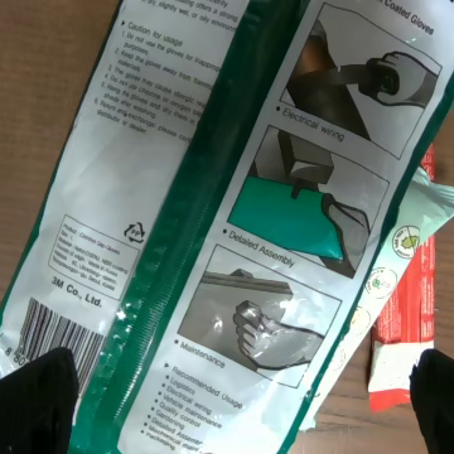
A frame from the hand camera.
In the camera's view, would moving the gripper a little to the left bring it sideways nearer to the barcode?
yes
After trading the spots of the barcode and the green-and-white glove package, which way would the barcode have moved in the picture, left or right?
right
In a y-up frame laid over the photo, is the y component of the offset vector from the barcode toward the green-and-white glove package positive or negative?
positive
